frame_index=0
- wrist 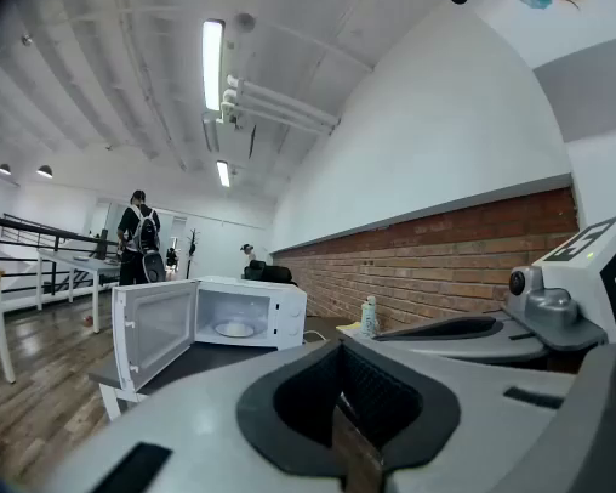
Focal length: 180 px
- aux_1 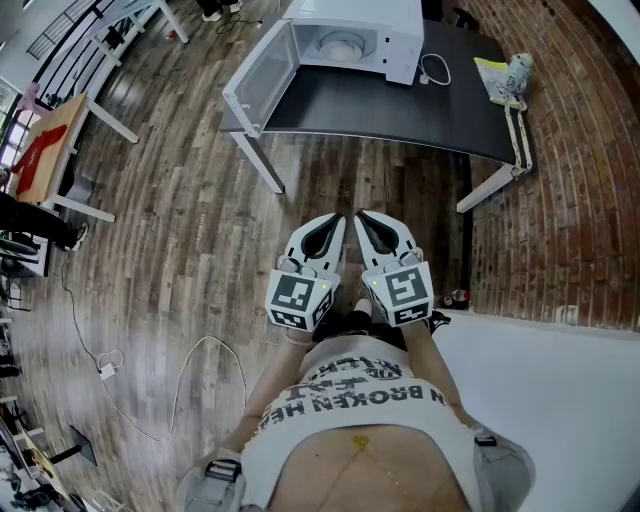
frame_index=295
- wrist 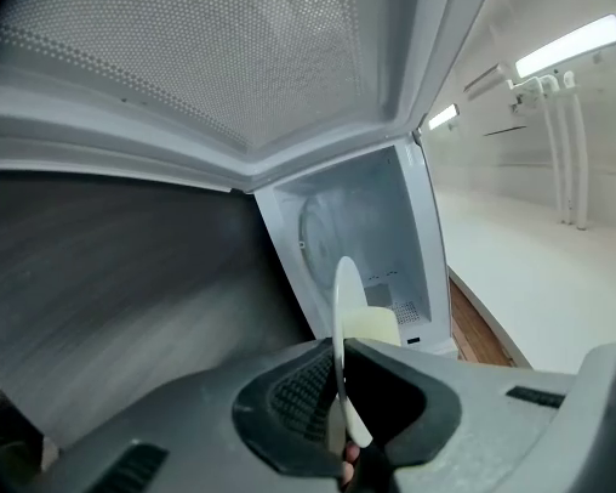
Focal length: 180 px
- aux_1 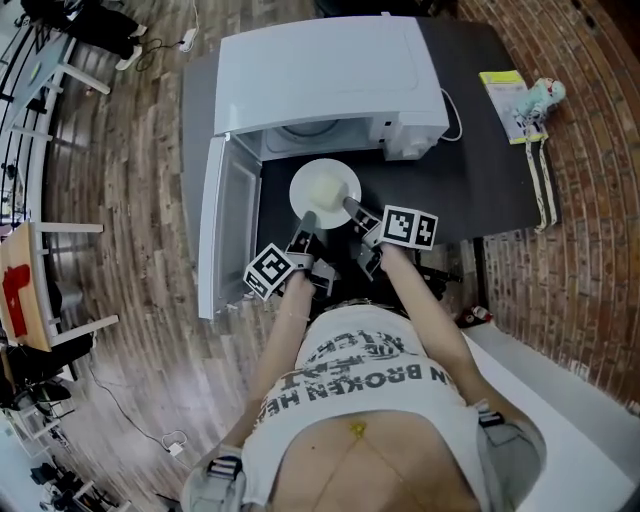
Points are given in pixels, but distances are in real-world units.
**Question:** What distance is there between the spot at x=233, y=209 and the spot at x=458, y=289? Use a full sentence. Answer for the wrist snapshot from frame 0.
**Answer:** The straight-line distance between the spot at x=233, y=209 and the spot at x=458, y=289 is 5.36 m.

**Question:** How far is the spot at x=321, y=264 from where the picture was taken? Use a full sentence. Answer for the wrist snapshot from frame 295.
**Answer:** The spot at x=321, y=264 is at a depth of 0.37 m.

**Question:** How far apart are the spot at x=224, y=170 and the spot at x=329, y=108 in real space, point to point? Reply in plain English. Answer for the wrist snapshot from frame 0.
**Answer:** Straight-line distance, the spot at x=224, y=170 to the spot at x=329, y=108: 2.63 m.

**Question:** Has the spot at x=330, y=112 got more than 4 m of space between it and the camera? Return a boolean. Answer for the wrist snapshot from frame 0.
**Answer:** False

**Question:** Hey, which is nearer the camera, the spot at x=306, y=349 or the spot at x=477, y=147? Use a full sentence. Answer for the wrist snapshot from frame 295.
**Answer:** Looking at the spot at x=306, y=349 and the spot at x=477, y=147, the camera sits closer to the spot at x=306, y=349.

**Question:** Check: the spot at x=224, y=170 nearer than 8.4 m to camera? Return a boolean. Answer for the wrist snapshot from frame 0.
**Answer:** True

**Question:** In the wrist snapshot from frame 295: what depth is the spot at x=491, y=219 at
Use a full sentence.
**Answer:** The camera sees the spot at x=491, y=219 at a depth of 1.39 m.

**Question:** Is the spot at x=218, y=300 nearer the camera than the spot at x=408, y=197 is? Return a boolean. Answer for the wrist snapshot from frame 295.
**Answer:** True

